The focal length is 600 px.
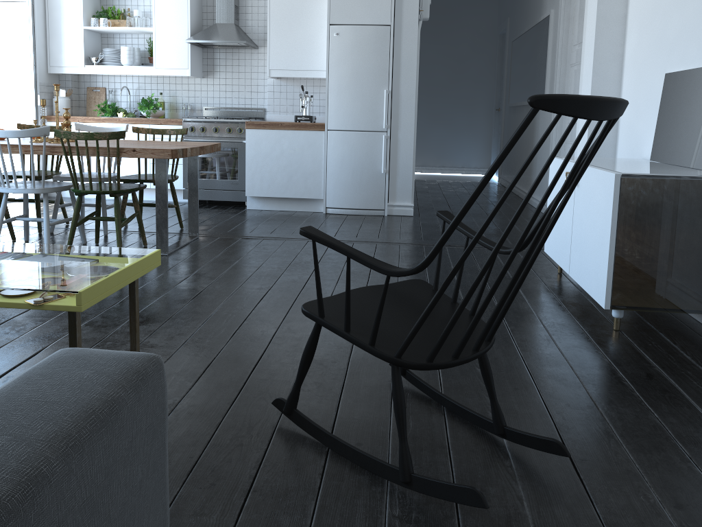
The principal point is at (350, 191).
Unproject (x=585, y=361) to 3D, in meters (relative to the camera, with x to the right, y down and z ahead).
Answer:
(0.94, 0.68, 2.41)

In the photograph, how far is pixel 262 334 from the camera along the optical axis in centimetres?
262

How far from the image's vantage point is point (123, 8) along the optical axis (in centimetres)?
658

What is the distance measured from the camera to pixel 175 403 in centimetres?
198

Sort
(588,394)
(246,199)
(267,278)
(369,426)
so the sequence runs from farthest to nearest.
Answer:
(246,199) > (267,278) > (588,394) > (369,426)

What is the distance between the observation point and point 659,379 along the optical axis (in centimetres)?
226

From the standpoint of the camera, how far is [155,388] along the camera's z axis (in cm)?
113

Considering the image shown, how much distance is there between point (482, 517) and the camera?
4.77 feet

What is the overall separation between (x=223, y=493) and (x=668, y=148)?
2.90m

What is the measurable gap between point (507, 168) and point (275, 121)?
3.77 m

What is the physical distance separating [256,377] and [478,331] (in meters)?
0.88

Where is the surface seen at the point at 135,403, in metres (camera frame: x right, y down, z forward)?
(-0.37, 0.37, 1.04)

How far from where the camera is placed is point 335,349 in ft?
8.12

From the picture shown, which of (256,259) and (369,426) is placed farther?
(256,259)

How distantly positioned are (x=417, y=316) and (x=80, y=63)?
584 cm

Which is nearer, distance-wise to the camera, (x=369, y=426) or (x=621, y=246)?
(x=369, y=426)

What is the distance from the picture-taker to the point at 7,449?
815 mm

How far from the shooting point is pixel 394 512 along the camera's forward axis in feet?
4.79

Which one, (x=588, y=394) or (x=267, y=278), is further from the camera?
(x=267, y=278)

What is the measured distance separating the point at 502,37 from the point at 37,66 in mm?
6922

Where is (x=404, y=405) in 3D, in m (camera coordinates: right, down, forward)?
(0.14, 0.55, 1.57)

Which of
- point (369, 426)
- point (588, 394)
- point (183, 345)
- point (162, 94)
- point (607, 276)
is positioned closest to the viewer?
point (369, 426)

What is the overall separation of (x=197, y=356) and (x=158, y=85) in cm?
504
